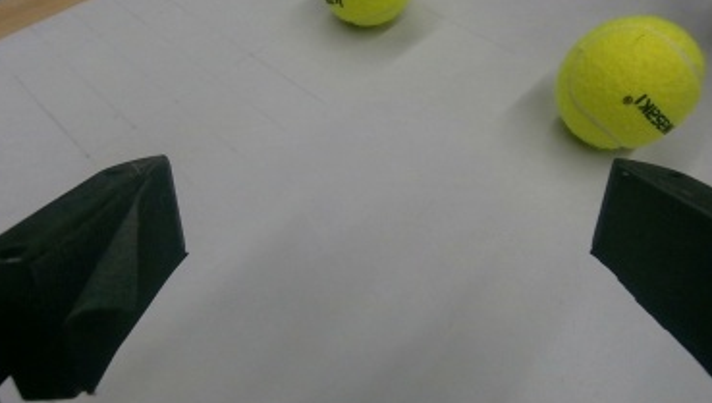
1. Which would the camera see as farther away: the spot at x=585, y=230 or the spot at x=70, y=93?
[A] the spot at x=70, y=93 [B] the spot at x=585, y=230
[A] the spot at x=70, y=93
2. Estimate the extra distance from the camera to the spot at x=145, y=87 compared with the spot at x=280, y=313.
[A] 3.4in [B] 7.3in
[A] 3.4in
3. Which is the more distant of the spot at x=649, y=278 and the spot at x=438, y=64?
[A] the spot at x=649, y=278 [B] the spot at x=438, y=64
[B] the spot at x=438, y=64
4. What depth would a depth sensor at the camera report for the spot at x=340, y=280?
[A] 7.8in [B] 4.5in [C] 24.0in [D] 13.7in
[A] 7.8in
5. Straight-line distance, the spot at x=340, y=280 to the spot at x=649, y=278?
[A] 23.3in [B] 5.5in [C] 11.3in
[B] 5.5in
